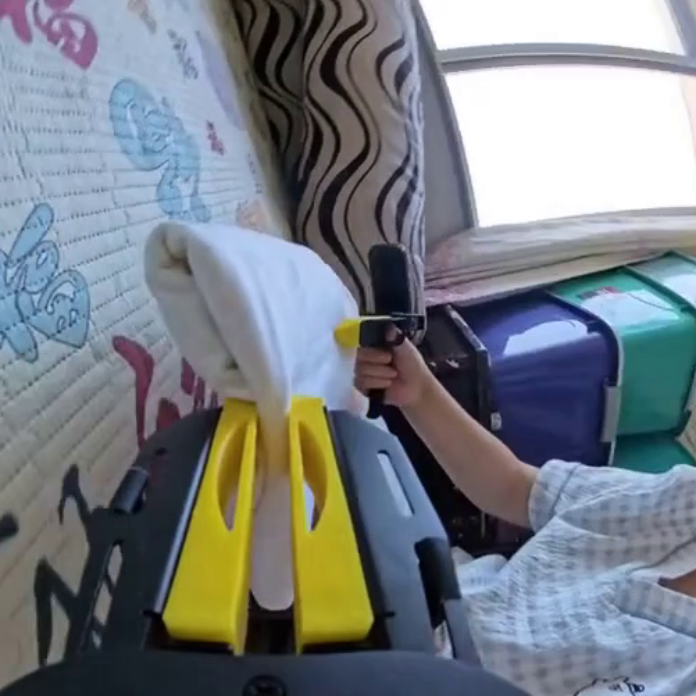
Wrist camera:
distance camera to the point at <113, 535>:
0.06 m
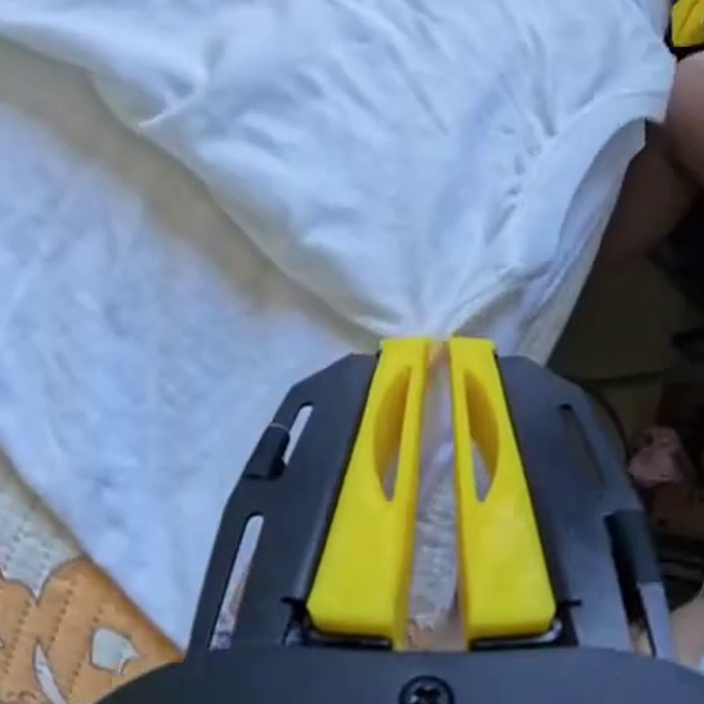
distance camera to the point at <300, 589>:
0.07 m
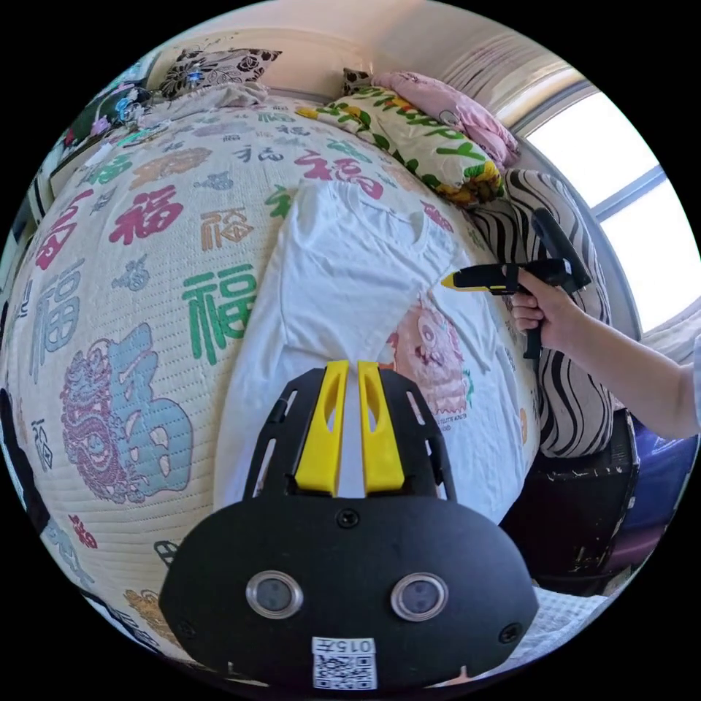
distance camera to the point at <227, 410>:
0.16 m
